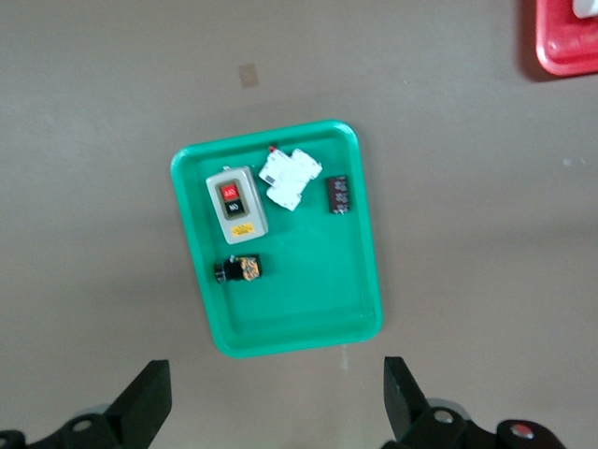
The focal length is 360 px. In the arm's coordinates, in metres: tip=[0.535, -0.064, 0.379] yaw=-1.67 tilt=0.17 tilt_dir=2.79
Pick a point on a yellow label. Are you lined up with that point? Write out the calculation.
Yellow label: at (246, 228)
Spot straight below the gripper: (305, 205)
Error right in the picture ≈ -0.080 m
Error up in the picture ≈ -0.022 m
Picture right, in the arm's axes = (cos(yaw), sin(yaw)) = (cos(-1.67), sin(-1.67)) = (-0.099, -0.995)
Picture up, in the arm's axes = (-sin(yaw), cos(yaw)) = (0.995, -0.099)
Move = error right × picture right + error up × picture up = -0.080 × (-0.099, -0.995) + (-0.022) × (0.995, -0.099) = (-0.014, 0.082) m
Goal = tip + move = (0.535, -0.064) + (-0.014, 0.082) = (0.521, 0.018) m
Distance to move = √((-0.014)² + 0.082²) = 0.083 m
Lined up (within 0.02 m)? 0.083 ≥ 0.02, so no
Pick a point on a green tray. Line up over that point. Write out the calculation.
Green tray: at (314, 298)
Spot straight below the gripper: (305, 205)
Error right in the picture ≈ 0.011 m
Error up in the picture ≈ -0.150 m
Picture right, in the arm's axes = (cos(yaw), sin(yaw)) = (cos(-1.67), sin(-1.67)) = (-0.099, -0.995)
Picture up, in the arm's axes = (-sin(yaw), cos(yaw)) = (0.995, -0.099)
Move = error right × picture right + error up × picture up = 0.011 × (-0.099, -0.995) + (-0.150) × (0.995, -0.099) = (-0.150, 0.004) m
Goal = tip + move = (0.535, -0.064) + (-0.150, 0.004) = (0.385, -0.060) m
Distance to move = √((-0.150)² + 0.004²) = 0.150 m
Lined up before moving (within 0.02 m)? 0.150 ≥ 0.02, so no
